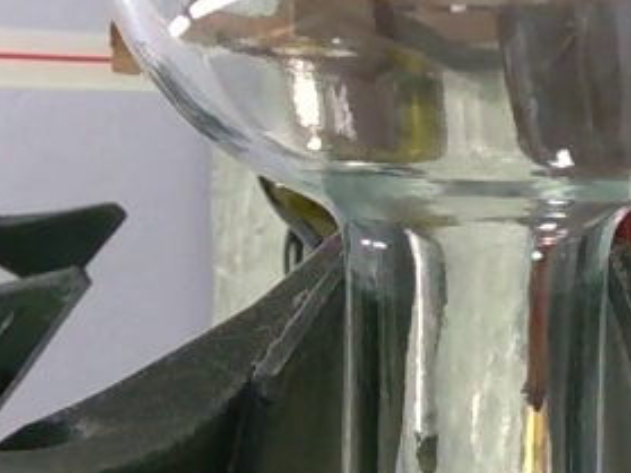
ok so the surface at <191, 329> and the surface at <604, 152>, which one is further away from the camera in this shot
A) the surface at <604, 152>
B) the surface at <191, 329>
B)
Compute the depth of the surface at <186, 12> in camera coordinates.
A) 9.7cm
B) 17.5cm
A)
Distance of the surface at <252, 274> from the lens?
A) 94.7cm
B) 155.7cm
A)
